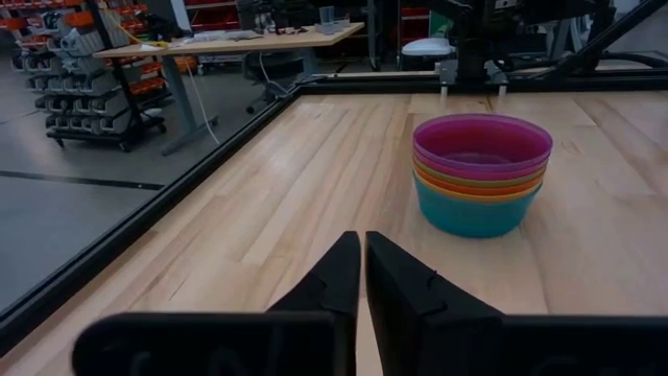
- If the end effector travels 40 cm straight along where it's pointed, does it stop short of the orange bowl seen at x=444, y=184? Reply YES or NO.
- NO
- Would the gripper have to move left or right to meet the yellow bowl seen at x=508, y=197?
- right
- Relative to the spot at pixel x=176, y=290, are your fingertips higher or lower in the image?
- higher
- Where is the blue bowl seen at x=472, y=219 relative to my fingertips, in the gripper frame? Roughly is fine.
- 11 cm to the right, 7 cm down and 18 cm forward
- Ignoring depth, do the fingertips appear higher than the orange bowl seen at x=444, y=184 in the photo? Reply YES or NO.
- NO
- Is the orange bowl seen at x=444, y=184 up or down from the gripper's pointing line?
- down
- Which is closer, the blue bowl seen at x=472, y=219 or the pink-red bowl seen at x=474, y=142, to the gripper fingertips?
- the blue bowl
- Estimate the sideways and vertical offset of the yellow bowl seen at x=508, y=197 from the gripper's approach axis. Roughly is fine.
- 13 cm to the right and 4 cm down
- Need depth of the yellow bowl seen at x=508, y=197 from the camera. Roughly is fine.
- ~28 cm
